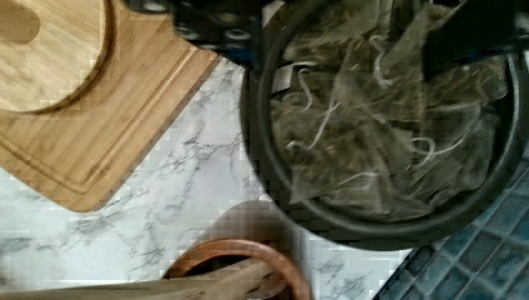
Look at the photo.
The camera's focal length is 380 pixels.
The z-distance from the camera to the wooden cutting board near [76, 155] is 34.1 cm.
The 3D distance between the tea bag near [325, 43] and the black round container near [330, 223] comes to 9.9 cm.
